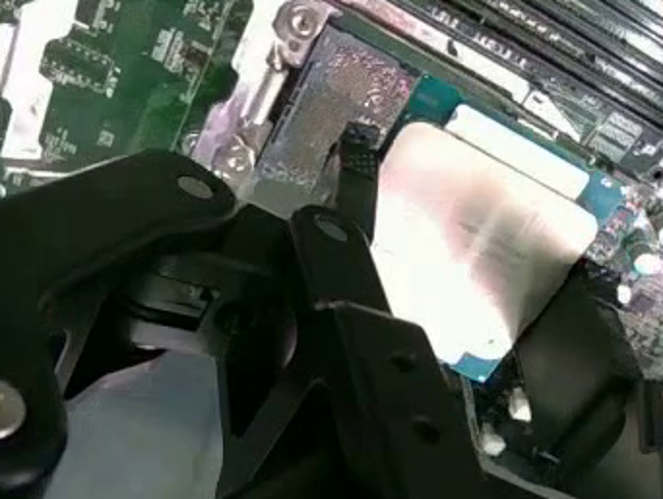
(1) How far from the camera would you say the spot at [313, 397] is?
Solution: ~8.9 cm
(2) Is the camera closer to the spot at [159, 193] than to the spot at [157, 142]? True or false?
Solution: True
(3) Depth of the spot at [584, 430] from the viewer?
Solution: ~12.3 cm
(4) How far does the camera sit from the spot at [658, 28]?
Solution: ~20.2 cm
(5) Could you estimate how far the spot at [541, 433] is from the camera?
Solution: ~13.4 cm
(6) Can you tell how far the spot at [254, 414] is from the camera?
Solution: ~10.5 cm
